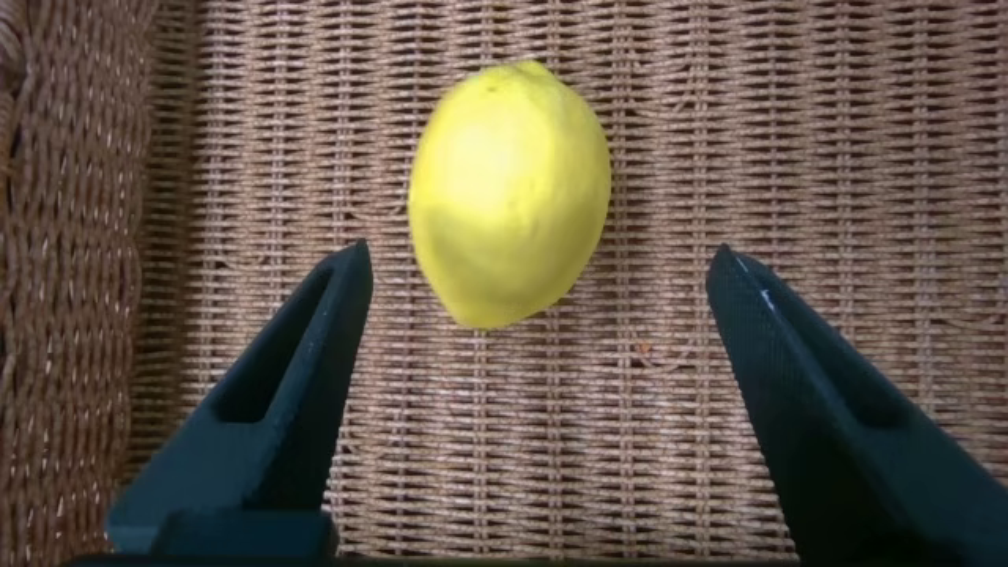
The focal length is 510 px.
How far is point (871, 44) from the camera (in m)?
0.202
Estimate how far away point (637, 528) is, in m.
0.193
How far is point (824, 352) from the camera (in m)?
0.090
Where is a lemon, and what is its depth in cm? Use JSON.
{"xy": [509, 180], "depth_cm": 14.8}
